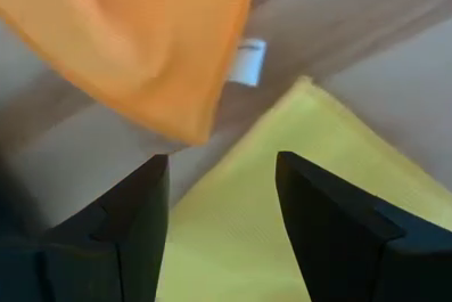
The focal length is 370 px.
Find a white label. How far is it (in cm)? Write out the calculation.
Position in the image: (245, 72)
Opposite edges: (242, 84), (254, 39)
Size in the image = √((254 − 242)² + (84 − 39)²) = 47 px
True size ≈ 2.1 cm
Depth = focal length × true size / size in the image = 370 × 2.1 / 47 = 16.5 cm
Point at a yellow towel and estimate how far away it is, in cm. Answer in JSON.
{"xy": [230, 264], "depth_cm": 18.8}
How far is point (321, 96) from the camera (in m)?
0.169
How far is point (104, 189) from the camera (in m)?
0.208
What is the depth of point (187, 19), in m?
0.160
